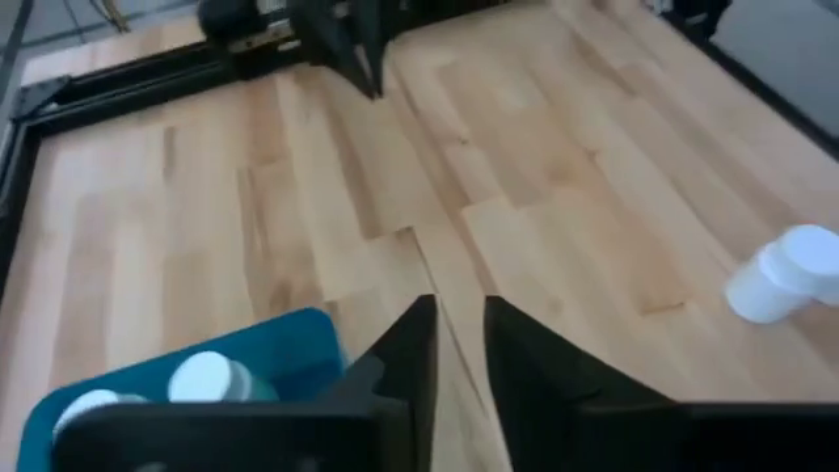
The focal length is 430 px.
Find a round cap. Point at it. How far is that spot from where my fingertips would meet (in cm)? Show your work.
Where the fingertips would meet: pixel (462, 314), depth ≈ 11.0 cm
Round cap: pixel (205, 380), depth ≈ 24.8 cm
Forward = object depth - fingertip depth = 24.8 - 11.0 = 13.8 cm
Right of the fingertips ≈ -13.9 cm
Down from the fingertips ≈ 6.4 cm
Total distance = sqrt(forward^2 + right^2 + down^2) = sqrt(13.8^2 + (-13.9)^2 + 6.4^2) = 20.6 cm
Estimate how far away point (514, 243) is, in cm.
36.0
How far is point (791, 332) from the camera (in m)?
0.297
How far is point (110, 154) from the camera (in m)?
0.491
